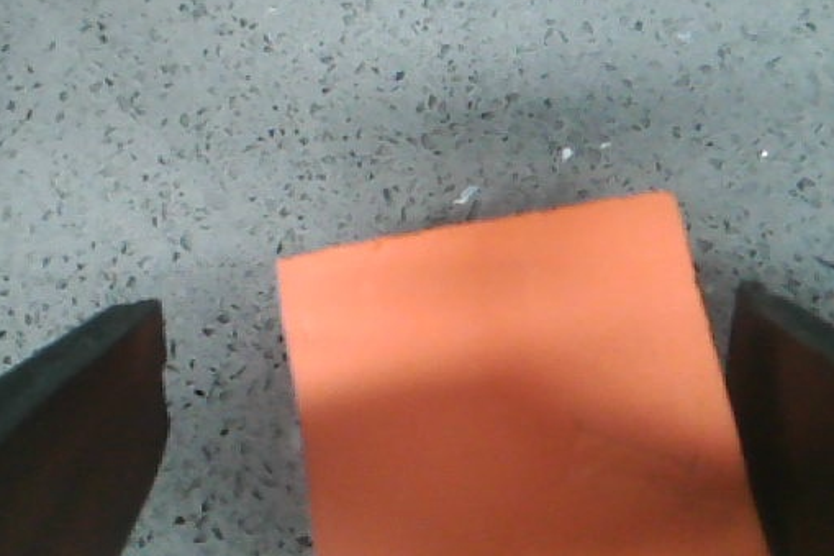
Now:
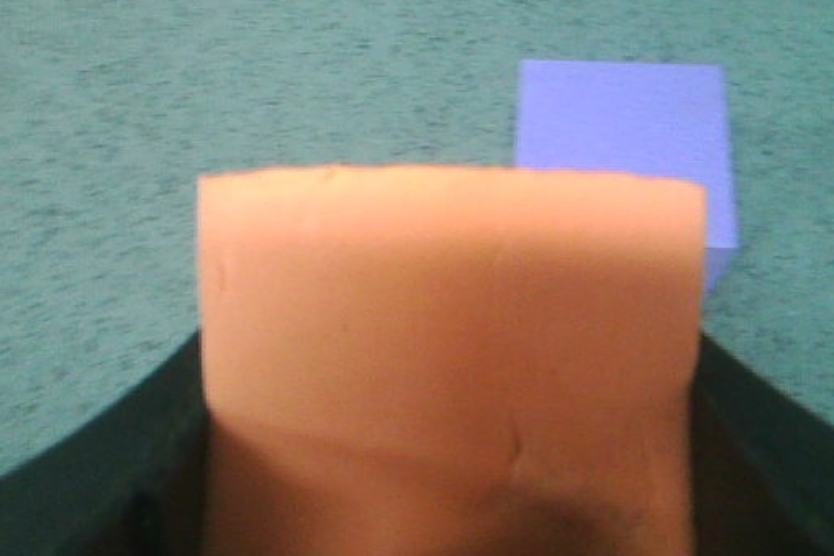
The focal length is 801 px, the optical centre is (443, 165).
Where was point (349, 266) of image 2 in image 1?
moved
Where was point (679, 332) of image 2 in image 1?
moved
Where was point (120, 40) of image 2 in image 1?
out of view
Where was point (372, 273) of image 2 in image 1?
moved
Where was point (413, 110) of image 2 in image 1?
out of view
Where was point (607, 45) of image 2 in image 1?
out of view
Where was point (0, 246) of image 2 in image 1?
out of view
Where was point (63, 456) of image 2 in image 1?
on the gripper
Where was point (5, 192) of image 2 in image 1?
out of view
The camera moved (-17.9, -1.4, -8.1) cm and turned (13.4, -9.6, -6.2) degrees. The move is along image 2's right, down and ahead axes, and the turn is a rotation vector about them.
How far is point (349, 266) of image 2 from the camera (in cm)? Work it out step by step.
Match in image 1: it moved, so can't triangulate
Estimated depth ≈ 8.4 cm
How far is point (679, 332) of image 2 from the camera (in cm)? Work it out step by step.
Match in image 1: it moved, so can't triangulate
Estimated depth ≈ 9.0 cm
